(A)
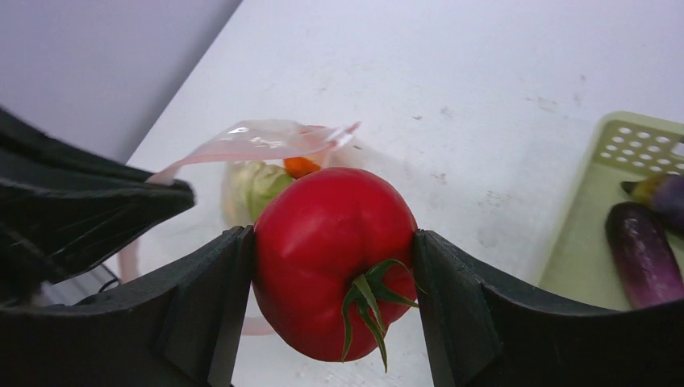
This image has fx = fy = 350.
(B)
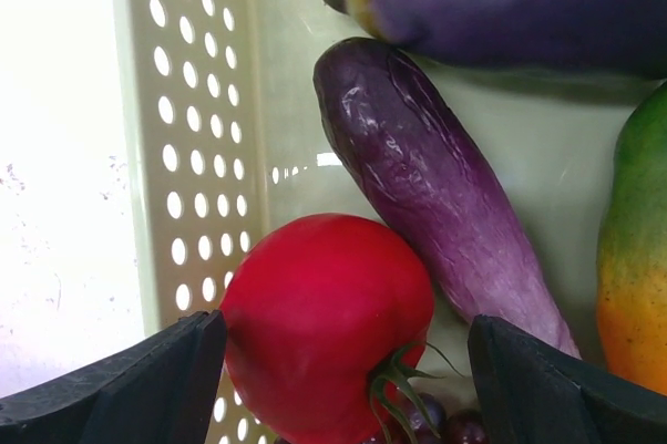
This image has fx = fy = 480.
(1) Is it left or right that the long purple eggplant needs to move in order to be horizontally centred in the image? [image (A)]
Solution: left
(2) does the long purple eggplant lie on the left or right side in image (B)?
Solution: right
